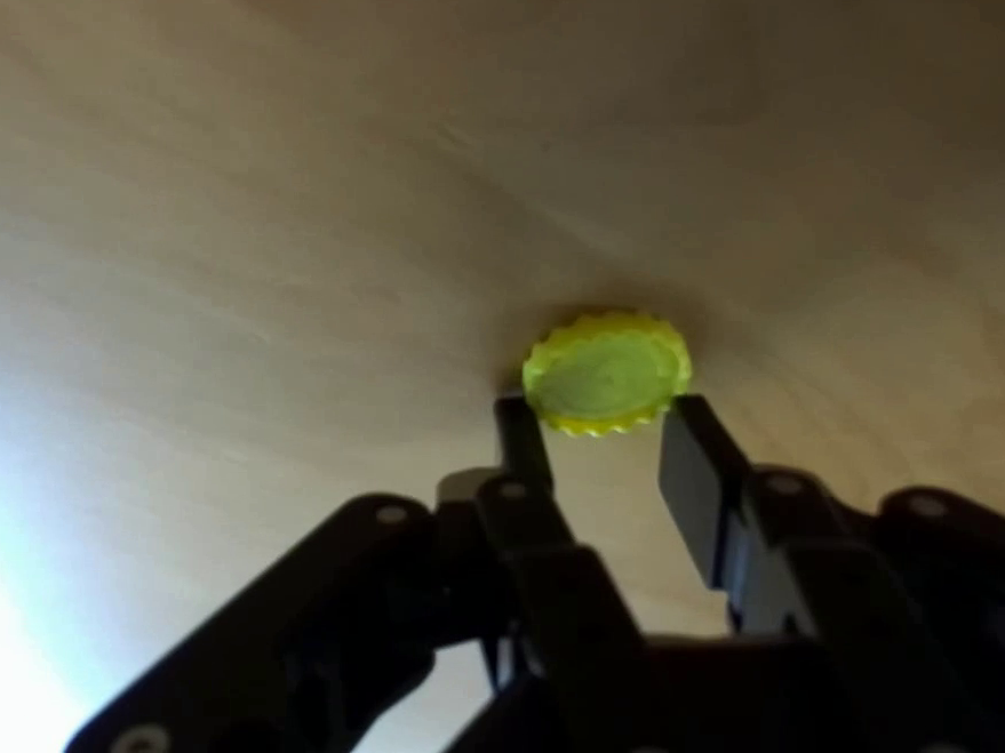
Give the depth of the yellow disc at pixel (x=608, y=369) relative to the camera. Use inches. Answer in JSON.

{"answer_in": 6.1}

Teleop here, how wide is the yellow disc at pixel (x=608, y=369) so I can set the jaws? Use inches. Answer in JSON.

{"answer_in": 1.3}

